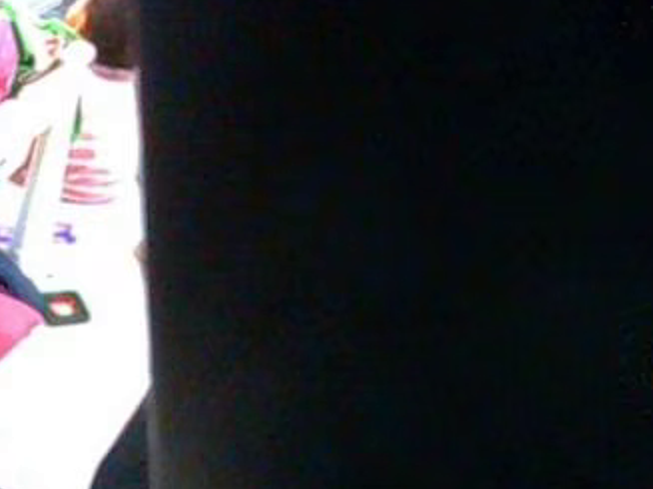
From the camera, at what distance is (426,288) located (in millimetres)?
59

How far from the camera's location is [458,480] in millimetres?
65

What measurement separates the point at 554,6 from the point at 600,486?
3.6cm

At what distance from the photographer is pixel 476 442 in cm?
6.3

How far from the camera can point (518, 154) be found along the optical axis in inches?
2.16

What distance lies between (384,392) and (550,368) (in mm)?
12

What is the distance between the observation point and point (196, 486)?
69 mm

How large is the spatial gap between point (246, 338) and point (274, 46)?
0.02 m

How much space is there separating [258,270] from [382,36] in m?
0.02

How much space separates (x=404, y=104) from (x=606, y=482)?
33 millimetres

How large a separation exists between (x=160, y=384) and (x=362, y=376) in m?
0.02

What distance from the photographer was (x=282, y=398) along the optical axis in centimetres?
6.4

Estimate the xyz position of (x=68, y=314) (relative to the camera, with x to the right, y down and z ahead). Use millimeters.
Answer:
(-412, 112, 1258)

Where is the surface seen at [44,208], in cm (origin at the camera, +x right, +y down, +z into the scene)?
(-44.4, -5.7, 123.8)

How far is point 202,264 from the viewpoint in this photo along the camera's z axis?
0.06 metres

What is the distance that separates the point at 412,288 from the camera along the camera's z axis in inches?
2.31

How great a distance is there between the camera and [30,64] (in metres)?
1.02

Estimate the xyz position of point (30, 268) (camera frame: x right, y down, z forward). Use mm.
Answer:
(-482, 39, 1276)
